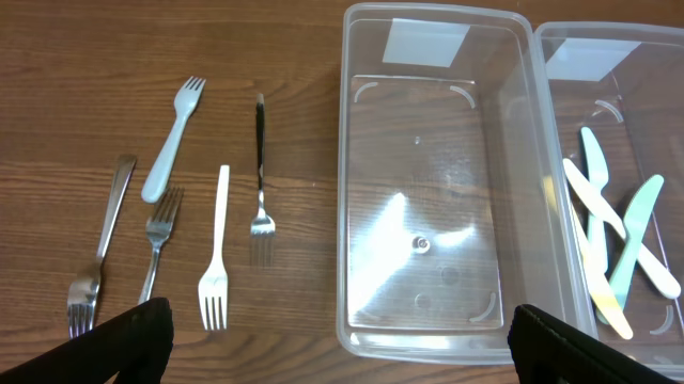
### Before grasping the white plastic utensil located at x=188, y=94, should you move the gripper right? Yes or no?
no

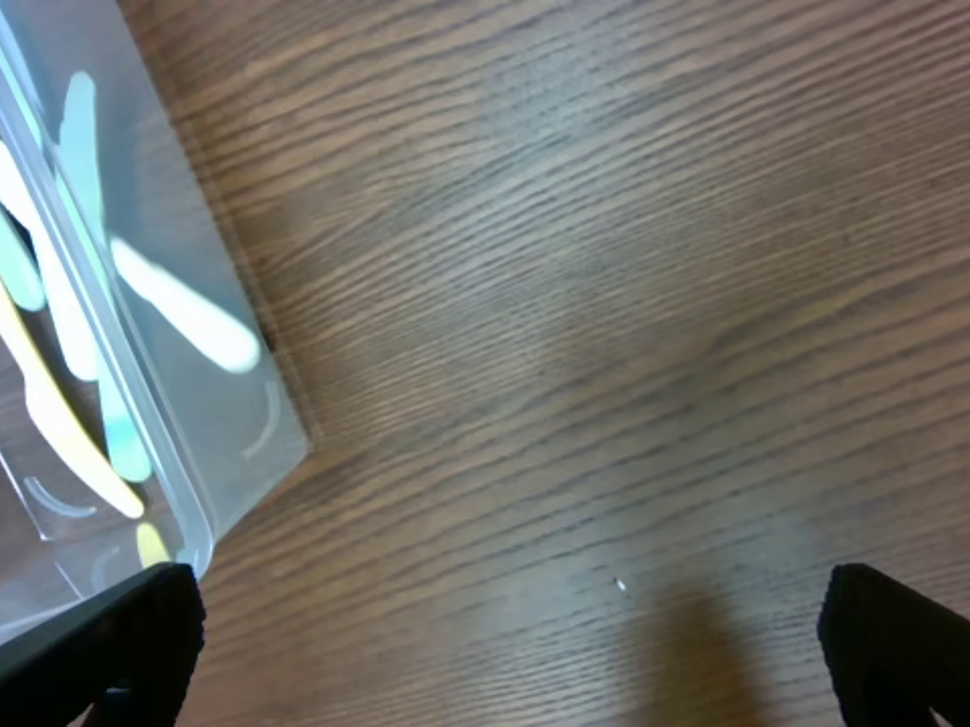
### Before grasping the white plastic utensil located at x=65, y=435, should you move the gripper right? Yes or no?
no

